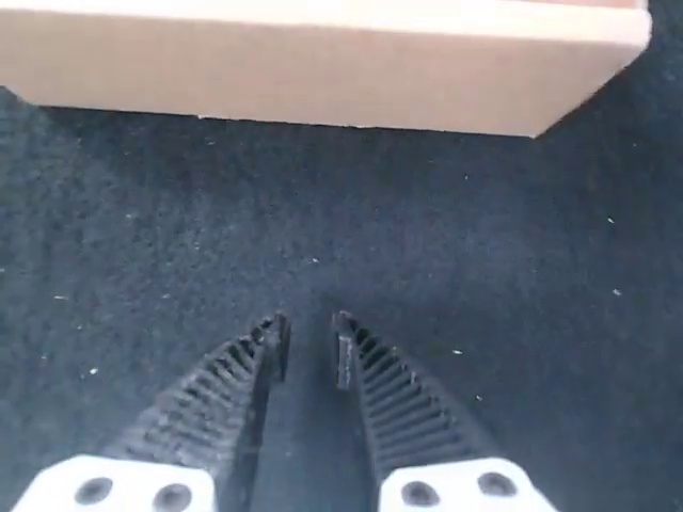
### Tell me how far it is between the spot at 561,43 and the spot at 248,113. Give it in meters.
It's about 0.085 m.

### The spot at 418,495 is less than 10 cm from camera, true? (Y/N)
Y

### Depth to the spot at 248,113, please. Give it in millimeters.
That's 145 mm.

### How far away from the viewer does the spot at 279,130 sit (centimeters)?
It's roughly 15.0 cm from the lens.

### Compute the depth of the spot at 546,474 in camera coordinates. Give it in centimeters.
Close to 14.5 cm.

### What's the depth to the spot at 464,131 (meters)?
Around 0.150 m.

